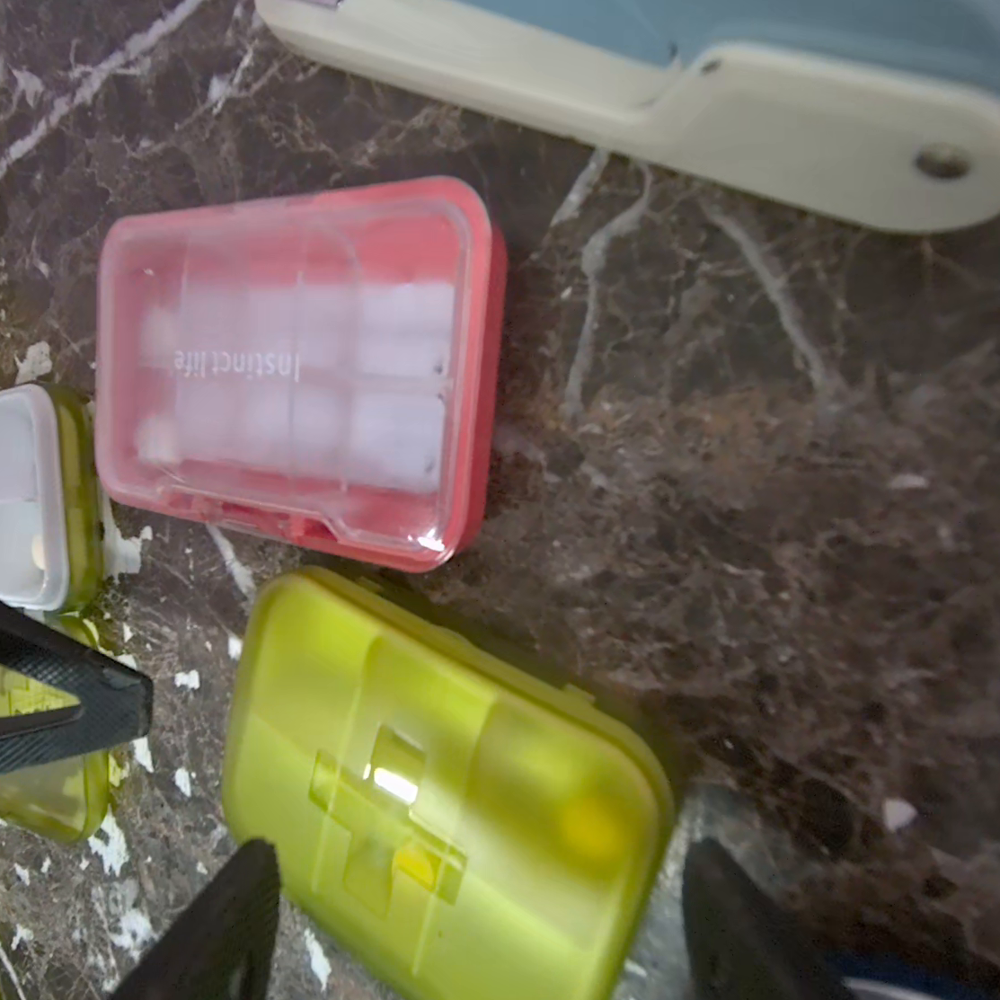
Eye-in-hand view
For alignment with the yellow-green lid at column 459, row 805, what lateral step should the arm take? Reply in plain English. For the yellow-green lid at column 459, row 805: 0.3 centimetres to the left.
What is the projected distance from the fingertips to the yellow-green lid at column 459, row 805 along the approach direction? Reply in plain English. About 1.7 centimetres, forward only.
